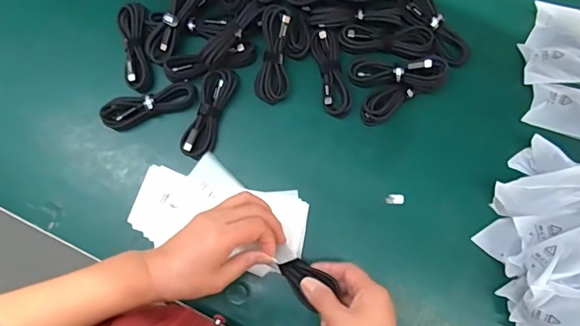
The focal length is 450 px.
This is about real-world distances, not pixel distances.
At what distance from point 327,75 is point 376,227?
18.9 centimetres

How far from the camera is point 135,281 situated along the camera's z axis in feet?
1.264

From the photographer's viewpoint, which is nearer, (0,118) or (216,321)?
(216,321)

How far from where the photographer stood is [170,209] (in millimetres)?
514

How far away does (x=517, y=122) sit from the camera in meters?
0.531

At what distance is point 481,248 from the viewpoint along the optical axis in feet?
1.657

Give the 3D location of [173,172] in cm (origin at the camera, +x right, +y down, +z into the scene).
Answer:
(-13.5, 1.1, 51.9)

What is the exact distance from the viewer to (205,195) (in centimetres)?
50.6

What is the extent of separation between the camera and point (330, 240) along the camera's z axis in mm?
515

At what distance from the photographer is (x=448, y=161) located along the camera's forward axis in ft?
1.737

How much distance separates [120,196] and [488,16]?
494mm

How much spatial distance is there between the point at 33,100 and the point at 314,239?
16.34 inches

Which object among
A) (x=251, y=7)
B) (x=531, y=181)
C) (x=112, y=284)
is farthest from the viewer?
(x=251, y=7)

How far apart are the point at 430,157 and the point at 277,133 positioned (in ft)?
0.609

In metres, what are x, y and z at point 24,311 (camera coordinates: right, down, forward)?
(-0.203, 0.114, 0.341)

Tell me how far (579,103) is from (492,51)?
4.44 inches

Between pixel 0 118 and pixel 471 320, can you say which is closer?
pixel 471 320

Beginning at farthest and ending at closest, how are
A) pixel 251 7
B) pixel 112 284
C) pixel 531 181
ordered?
pixel 251 7 → pixel 531 181 → pixel 112 284

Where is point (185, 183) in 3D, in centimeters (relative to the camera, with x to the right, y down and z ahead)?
(-12.0, 2.3, 51.3)

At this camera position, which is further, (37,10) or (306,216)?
(37,10)

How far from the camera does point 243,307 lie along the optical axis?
0.501 m

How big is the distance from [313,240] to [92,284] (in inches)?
9.38

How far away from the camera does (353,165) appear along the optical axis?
0.528 metres
